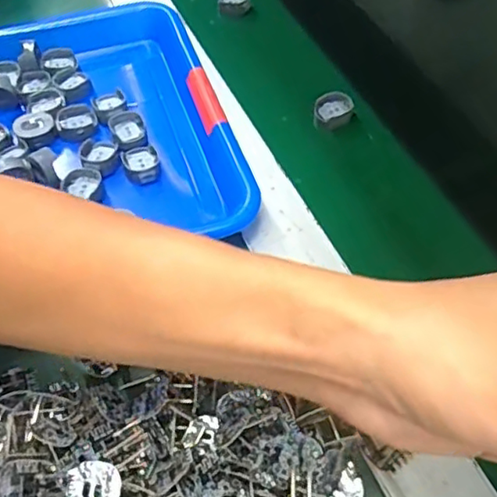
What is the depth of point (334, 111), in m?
0.458
